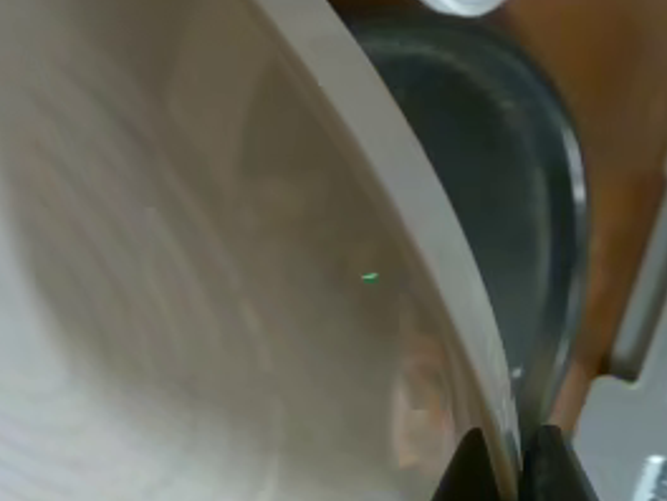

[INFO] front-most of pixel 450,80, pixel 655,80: pixel 450,80
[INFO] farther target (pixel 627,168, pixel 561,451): pixel 627,168
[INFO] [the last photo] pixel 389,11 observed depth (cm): 30
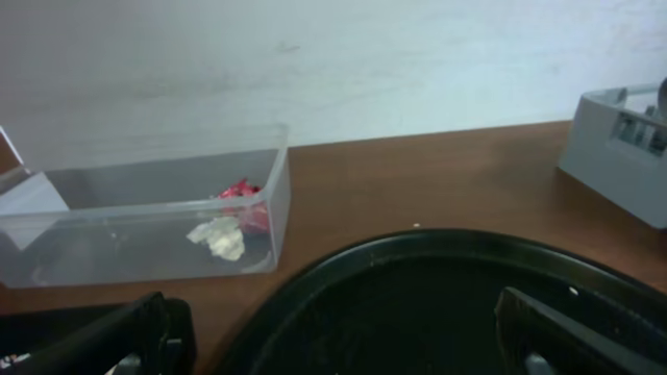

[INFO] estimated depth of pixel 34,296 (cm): 34
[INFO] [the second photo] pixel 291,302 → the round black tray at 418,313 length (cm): 11
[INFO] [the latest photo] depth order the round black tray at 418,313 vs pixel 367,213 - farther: pixel 367,213
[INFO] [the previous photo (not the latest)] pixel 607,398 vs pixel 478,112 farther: pixel 607,398
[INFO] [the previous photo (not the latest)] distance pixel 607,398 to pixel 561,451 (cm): 53
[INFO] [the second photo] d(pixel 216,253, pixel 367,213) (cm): 19
